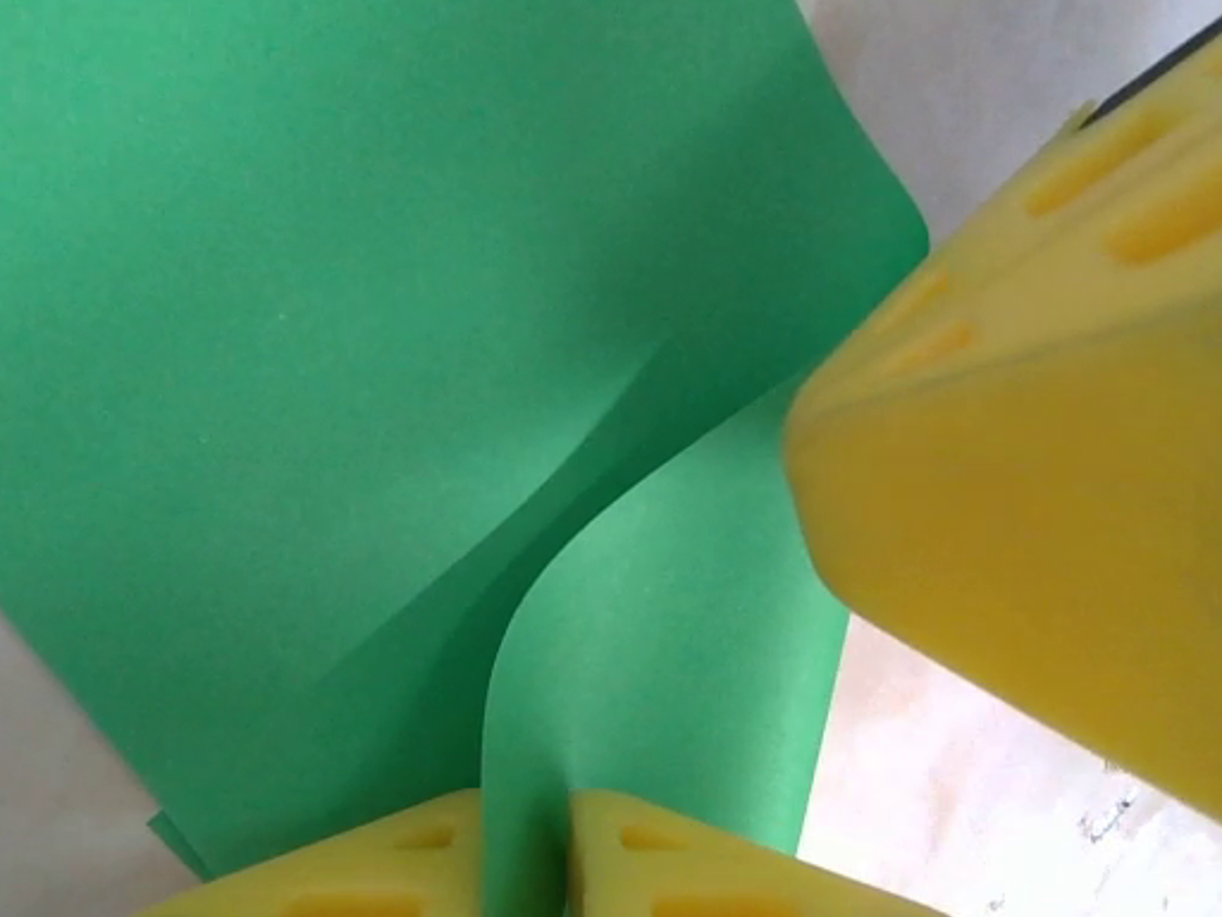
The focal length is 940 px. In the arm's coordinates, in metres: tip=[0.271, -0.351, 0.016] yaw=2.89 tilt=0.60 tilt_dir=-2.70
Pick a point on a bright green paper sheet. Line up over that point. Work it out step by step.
Bright green paper sheet: pixel (268, 268)
Where the gripper would land: (539, 833)
Offset right in the image ~ -0.025 m
Offset up in the image ~ 0.054 m
Image right, in the arm's axes = (cos(yaw), sin(yaw)) = (cos(2.89), sin(2.89)) = (-0.969, 0.249)
Image up, in the arm's axes = (-sin(yaw), cos(yaw)) = (-0.249, -0.969)
Move = offset right * image right + offset up * image up = -0.025 * (-0.969, 0.249) + 0.054 * (-0.249, -0.969) = (0.011, -0.059) m
Goal = tip + move = (0.271, -0.351) + (0.011, -0.059) = (0.282, -0.410) m
Distance to move = sqrt(0.011**2 + (-0.059)**2) = 0.060 m
Already lined up (within 0.02 m)? 0.060 >= 0.02, so no
